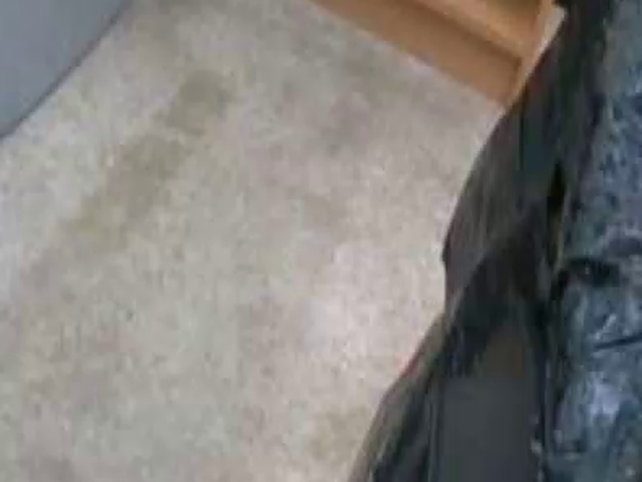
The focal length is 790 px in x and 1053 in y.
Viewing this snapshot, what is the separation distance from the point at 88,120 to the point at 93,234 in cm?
11.5

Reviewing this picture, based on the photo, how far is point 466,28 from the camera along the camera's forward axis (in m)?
0.932

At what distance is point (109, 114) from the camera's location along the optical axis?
751 millimetres

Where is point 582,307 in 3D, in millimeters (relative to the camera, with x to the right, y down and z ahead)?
(31, 6, 92)

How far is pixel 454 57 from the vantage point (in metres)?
0.951

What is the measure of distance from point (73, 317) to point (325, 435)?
0.606 feet

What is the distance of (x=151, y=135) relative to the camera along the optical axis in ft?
2.460

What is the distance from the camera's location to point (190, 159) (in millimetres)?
741

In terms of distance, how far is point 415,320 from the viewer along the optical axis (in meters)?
0.679

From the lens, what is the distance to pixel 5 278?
608 mm

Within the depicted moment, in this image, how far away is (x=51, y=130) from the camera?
71.9 centimetres

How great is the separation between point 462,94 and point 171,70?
1.083 ft

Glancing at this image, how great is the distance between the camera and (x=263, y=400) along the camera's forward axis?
1.936 feet

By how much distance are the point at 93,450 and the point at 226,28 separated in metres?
0.448

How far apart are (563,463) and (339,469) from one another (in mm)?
487

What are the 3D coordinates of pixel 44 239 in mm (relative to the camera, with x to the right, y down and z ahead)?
(-198, 2, 641)

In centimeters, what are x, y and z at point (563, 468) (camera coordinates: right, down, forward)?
(2.8, 1.9, 8.7)

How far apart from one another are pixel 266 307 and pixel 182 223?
93 millimetres
